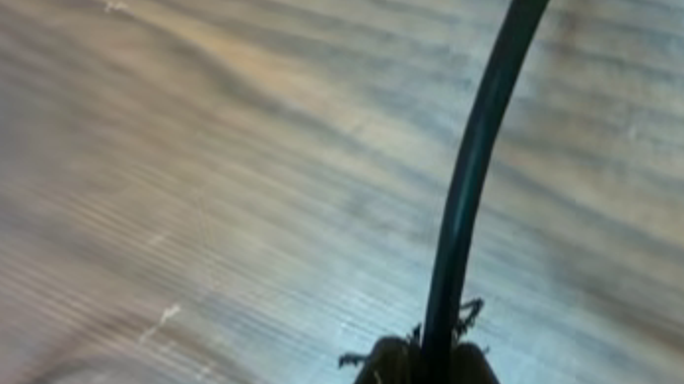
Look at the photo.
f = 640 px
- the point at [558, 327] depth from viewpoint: 0.156 m
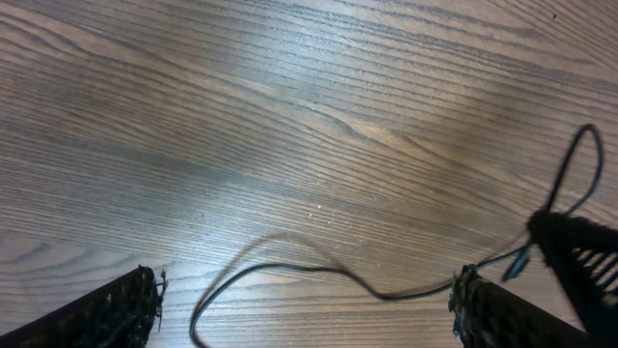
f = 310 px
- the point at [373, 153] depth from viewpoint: 0.276 m
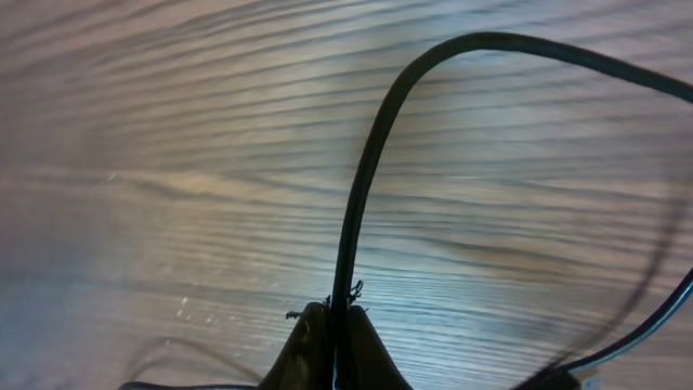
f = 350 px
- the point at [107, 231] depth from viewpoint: 0.220 m
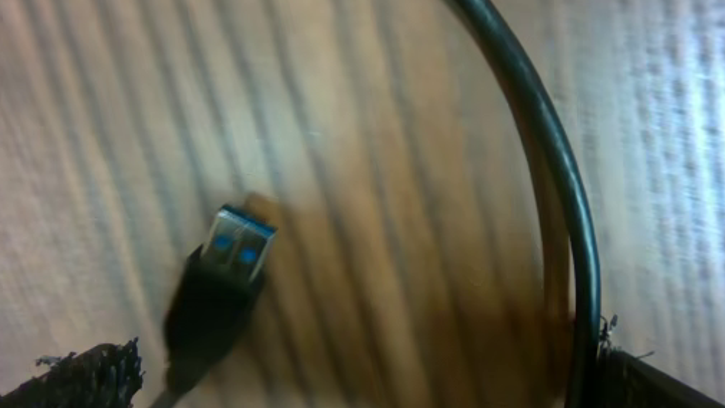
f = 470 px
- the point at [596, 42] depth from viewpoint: 0.085 m
